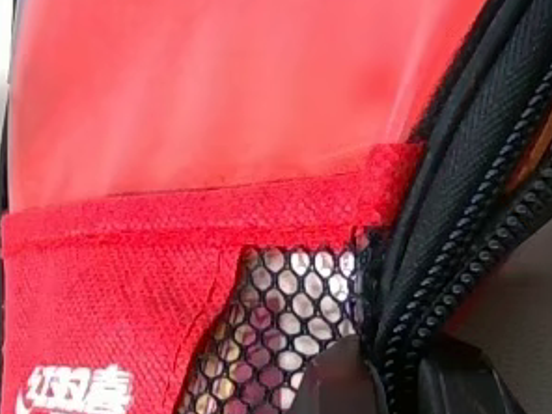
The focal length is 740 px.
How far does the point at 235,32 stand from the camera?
0.135 meters

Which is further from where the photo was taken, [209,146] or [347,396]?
[209,146]

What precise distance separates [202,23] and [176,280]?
0.173ft

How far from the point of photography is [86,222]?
0.466 feet

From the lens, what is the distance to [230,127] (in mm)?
128

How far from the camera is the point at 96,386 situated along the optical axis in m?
0.125

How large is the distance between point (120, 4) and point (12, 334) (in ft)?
0.238

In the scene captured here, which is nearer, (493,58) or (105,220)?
(493,58)

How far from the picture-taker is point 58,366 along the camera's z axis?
0.136 metres

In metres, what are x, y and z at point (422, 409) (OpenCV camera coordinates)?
(0.015, 0.021, 0.074)

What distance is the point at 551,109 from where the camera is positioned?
0.078 m

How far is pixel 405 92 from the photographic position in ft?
0.308

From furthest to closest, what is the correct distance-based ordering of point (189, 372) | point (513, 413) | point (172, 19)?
point (172, 19) > point (189, 372) > point (513, 413)

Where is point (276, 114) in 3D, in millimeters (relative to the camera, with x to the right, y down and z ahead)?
(0, -15, 121)

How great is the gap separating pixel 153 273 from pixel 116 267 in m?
0.012

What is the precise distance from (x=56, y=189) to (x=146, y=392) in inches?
2.40

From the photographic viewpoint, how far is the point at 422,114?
88 mm

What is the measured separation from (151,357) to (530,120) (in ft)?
0.225

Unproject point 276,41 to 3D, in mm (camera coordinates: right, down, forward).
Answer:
(0, -27, 126)

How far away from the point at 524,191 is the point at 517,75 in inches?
0.48

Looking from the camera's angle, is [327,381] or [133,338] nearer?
[327,381]

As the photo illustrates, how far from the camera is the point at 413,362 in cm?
8.2

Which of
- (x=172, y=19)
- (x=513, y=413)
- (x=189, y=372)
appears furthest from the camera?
(x=172, y=19)
